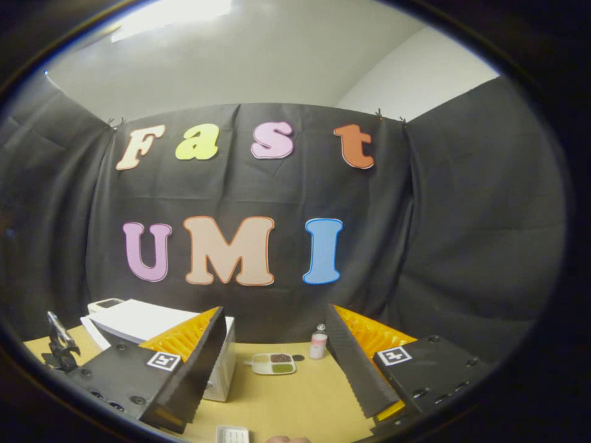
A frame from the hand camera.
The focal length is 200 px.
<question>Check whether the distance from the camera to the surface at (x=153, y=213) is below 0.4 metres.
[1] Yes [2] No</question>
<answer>[2]</answer>
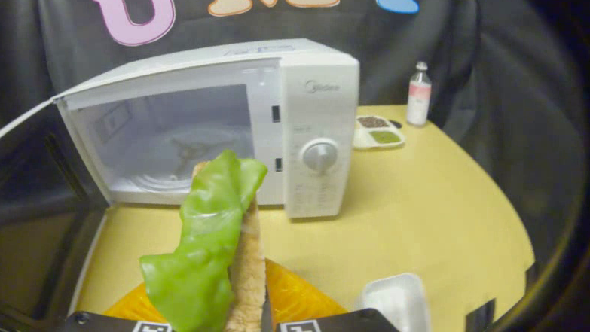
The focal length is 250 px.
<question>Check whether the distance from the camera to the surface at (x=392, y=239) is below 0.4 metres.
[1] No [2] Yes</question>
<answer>[2]</answer>
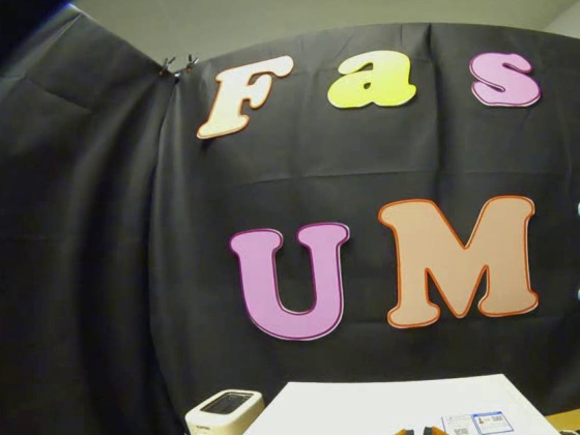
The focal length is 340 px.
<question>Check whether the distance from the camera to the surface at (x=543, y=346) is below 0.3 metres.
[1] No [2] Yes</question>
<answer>[1]</answer>
